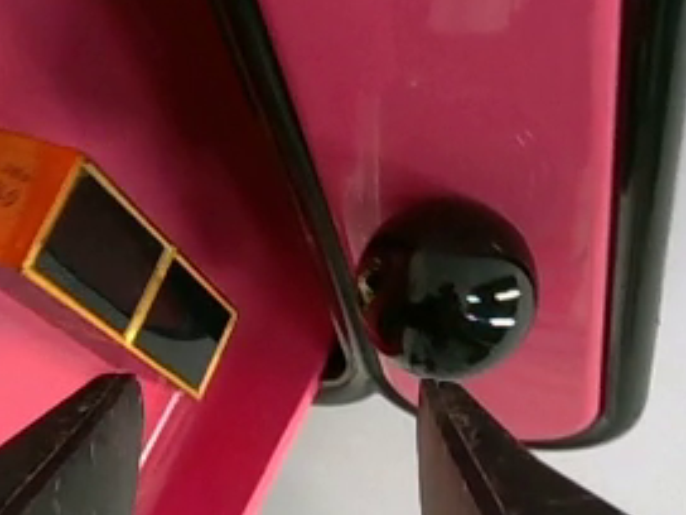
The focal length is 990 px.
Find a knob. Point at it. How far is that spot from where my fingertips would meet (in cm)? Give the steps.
Where the fingertips would meet: at (273, 389), depth ≈ 14.9 cm
Knob: at (442, 278), depth ≈ 16.0 cm
Forward = object depth − fingertip depth = 16.0 − 14.9 = 1.1 cm
Right of the fingertips ≈ 2.7 cm
Down from the fingertips ≈ -1.6 cm
Straight-line distance = √(forward² + right² + down²) = √(1.1² + 2.7² + (-1.6)²) = 3.3 cm
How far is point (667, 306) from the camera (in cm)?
46.0
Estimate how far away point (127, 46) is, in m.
0.185
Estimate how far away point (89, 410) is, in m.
0.121
